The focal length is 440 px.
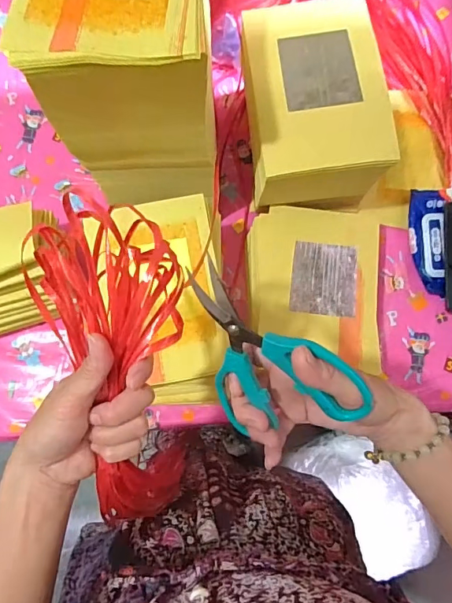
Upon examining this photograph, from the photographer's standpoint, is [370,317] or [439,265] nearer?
[370,317]

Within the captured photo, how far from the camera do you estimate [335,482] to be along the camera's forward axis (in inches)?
31.83

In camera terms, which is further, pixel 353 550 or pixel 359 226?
pixel 359 226

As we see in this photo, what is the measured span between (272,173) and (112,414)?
35.6 centimetres

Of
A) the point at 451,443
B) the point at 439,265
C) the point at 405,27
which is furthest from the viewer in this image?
the point at 405,27

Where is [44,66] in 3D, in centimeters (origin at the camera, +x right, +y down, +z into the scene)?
(-15.2, -19.6, 37.1)

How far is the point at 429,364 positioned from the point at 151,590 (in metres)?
0.506

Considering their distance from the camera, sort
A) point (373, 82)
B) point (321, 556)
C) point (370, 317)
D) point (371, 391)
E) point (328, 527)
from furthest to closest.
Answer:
point (370, 317) > point (373, 82) > point (328, 527) > point (321, 556) > point (371, 391)

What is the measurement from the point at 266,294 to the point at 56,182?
387 mm

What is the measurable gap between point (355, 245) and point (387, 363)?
0.181 metres

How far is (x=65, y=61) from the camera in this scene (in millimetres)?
367

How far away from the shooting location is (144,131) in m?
0.491

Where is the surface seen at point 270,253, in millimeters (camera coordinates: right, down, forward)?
(63, -67, 627)

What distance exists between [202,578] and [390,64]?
789mm

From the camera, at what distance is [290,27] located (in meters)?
0.558

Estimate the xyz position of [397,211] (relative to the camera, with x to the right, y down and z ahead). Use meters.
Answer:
(0.269, -0.141, 0.700)

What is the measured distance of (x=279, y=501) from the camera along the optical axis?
48.0 cm

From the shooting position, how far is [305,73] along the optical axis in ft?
1.810

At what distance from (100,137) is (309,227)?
30.6 centimetres

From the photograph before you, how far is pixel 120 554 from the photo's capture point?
18.32 inches

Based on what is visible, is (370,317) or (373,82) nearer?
(373,82)

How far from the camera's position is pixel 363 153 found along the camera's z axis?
534mm

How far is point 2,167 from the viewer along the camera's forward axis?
2.325ft
